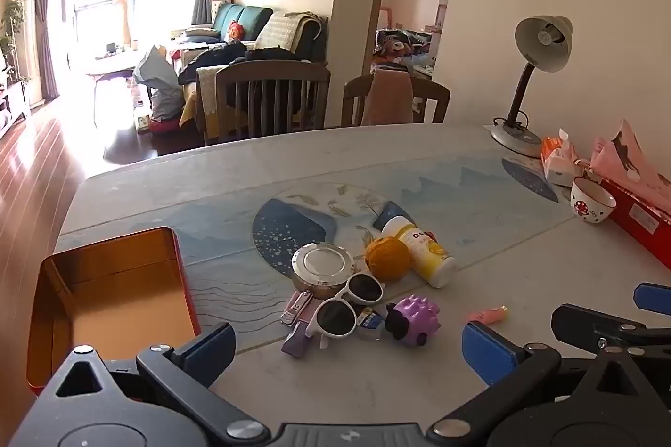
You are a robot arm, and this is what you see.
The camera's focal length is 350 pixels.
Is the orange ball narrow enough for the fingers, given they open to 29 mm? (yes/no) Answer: No
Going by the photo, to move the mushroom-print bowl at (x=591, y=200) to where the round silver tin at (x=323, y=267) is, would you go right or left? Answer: Left
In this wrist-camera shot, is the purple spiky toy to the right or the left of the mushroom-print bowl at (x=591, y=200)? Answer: Left
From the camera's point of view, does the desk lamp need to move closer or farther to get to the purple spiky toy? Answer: Closer
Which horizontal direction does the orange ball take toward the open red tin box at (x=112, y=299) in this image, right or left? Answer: Left
